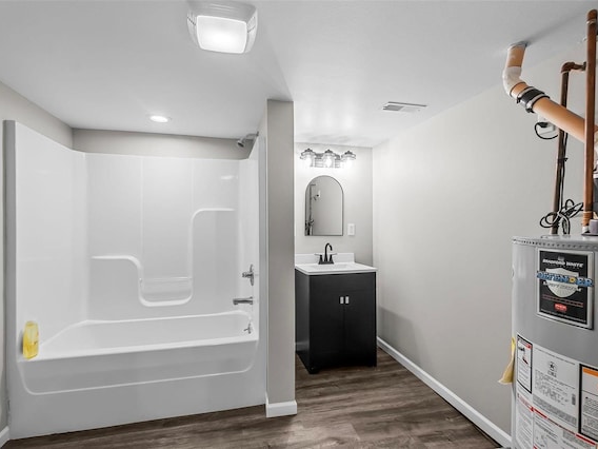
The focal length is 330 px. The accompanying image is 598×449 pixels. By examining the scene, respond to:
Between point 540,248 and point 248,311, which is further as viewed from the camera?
point 248,311

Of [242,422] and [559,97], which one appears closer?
[559,97]

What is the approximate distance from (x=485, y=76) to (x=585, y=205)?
1.08 m

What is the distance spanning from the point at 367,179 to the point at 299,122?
1263mm

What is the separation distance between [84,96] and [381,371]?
3247mm

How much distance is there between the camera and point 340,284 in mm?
3091

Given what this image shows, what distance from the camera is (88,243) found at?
309cm

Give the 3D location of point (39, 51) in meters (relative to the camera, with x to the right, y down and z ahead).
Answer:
(-1.32, -0.88, 1.69)

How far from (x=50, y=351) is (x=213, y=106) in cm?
218

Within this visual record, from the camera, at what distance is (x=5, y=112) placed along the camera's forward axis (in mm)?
2097

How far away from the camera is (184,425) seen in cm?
226

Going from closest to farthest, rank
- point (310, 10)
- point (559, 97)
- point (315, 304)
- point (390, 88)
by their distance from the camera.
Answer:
point (310, 10)
point (559, 97)
point (390, 88)
point (315, 304)

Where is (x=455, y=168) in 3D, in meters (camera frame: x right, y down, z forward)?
(1.17, -0.42, 2.50)

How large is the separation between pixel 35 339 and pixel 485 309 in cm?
300

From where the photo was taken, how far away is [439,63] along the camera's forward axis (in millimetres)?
1850

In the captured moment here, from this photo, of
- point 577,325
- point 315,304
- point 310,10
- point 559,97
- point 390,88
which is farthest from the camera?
point 315,304

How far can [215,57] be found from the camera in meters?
1.77

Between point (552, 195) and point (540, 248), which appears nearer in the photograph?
point (540, 248)

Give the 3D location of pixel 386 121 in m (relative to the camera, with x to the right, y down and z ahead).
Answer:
(0.76, -0.89, 2.89)

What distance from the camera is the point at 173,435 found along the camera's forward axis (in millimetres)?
2143

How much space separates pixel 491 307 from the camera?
2171 millimetres

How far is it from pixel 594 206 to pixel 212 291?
119 inches

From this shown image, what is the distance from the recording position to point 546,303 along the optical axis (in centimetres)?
112
